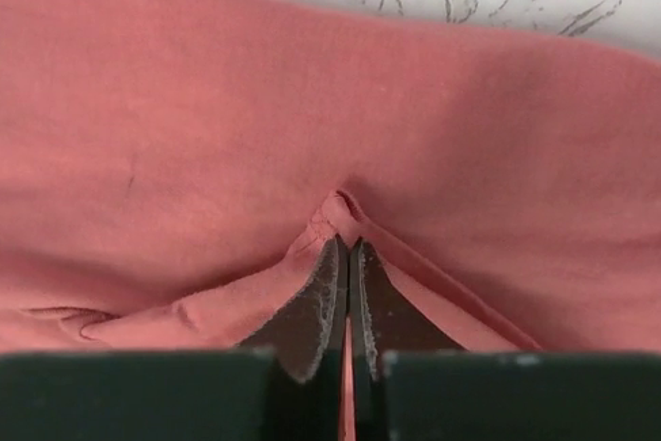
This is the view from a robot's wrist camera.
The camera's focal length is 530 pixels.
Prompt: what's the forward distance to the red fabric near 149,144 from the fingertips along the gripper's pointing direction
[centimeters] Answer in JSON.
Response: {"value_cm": 3.5}

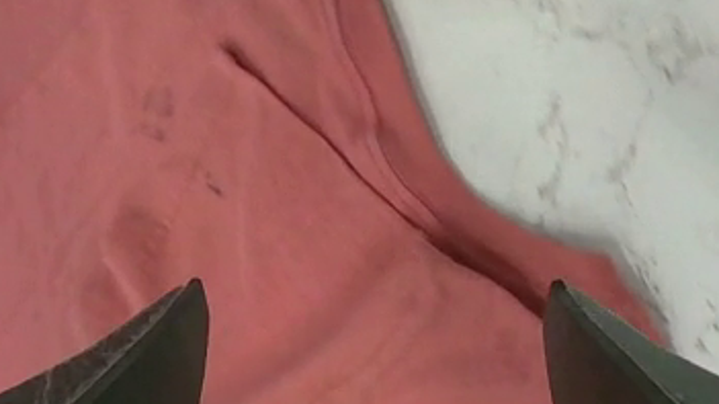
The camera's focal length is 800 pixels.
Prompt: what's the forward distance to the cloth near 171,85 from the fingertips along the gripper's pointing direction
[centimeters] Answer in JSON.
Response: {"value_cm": 22.9}

